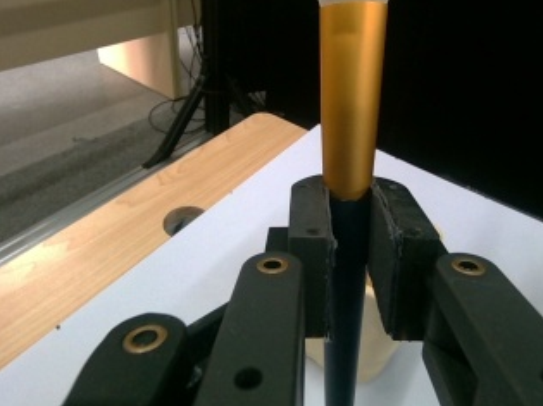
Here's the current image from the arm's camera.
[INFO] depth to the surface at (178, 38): 1727 mm
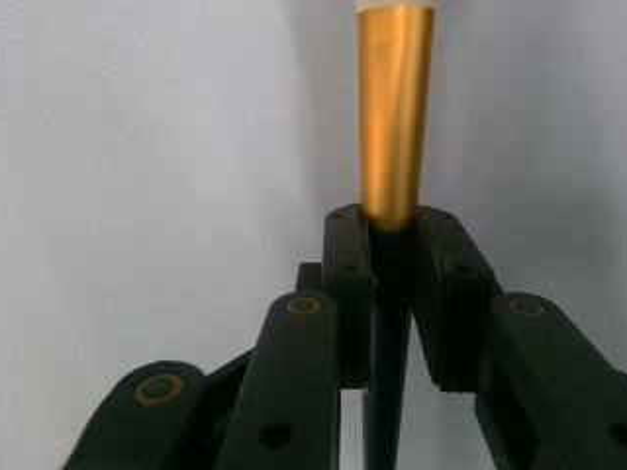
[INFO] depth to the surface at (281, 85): 117 mm
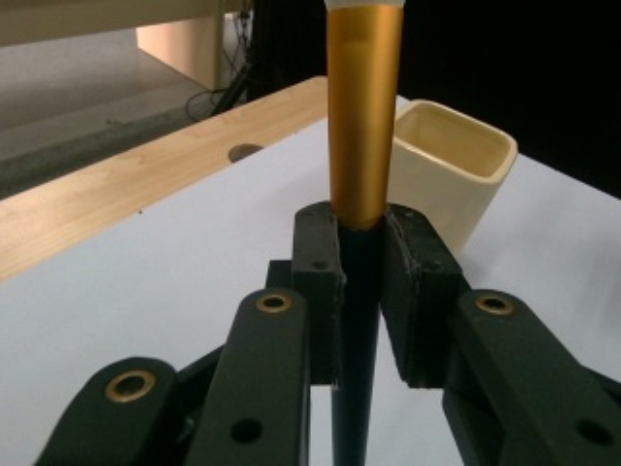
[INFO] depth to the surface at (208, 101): 1831 mm
